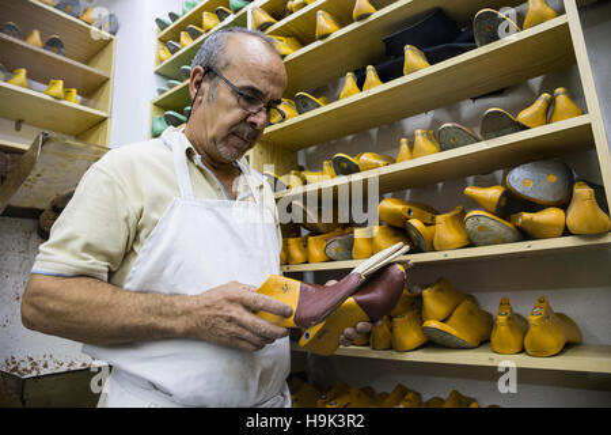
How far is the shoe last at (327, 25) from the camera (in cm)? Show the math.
Edge pixels: (320, 10), (320, 39)
True size: about 12.4 cm
Apparent size = 39 - 10 = 29 px
Focal length: about 380 px
Distance = focal length * true size / apparent size = 380 * 12.4 / 29 = 162.5 cm
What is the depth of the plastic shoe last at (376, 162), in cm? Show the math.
Edge pixels: (358, 164), (393, 159)
True size: about 13.2 cm
Apparent size = sqrt((393 - 358)^2 + (164 - 159)^2) = 35 px
Distance = focal length * true size / apparent size = 380 * 13.2 / 35 = 143.3 cm
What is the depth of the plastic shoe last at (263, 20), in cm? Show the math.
Edge pixels: (252, 10), (271, 26)
True size: about 11.8 cm
Apparent size = sqrt((271 - 252)^2 + (26 - 10)^2) = 25 px
Distance = focal length * true size / apparent size = 380 * 11.8 / 25 = 179.4 cm
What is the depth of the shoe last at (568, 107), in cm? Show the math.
Edge pixels: (562, 87), (562, 120)
True size: about 9.7 cm
Apparent size = 120 - 87 = 33 px
Distance = focal length * true size / apparent size = 380 * 9.7 / 33 = 111.7 cm
